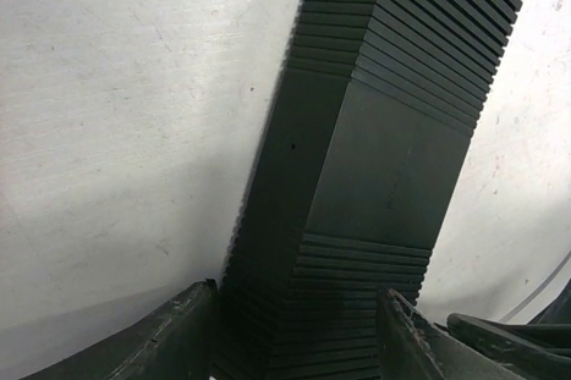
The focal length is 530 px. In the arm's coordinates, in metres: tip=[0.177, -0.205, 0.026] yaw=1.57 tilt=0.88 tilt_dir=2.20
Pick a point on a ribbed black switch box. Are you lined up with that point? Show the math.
Ribbed black switch box: pixel (411, 4)
Going straight down, the gripper lands at: (294, 296)
Error right in the image: about 0.034 m
Error up in the image: about 0.075 m
Image right, in the arm's axes = (cos(yaw), sin(yaw)) = (cos(1.57), sin(1.57)) = (0.001, 1.000)
Image up, in the arm's axes = (-sin(yaw), cos(yaw)) = (-1.000, 0.001)
Move = error right * image right + error up * image up = 0.034 * (0.001, 1.000) + 0.075 * (-1.000, 0.001) = (-0.075, 0.034) m
Target = tip + move = (0.177, -0.205) + (-0.075, 0.034) = (0.102, -0.171) m
Distance to move = sqrt((-0.075)^2 + 0.034^2) = 0.082 m
Lined up (within 0.02 m)? 0.082 >= 0.02, so no
